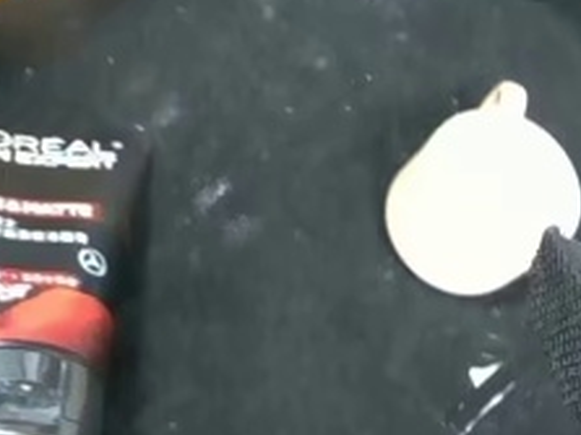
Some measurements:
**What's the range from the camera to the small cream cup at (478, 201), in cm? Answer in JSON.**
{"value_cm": 29.3}

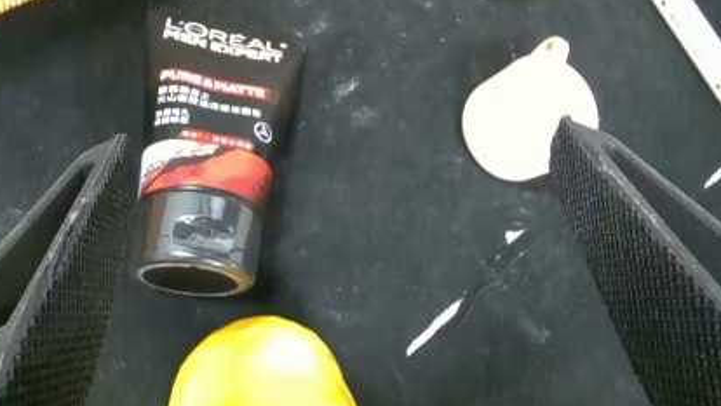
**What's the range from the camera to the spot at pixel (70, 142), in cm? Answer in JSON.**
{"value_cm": 22.6}

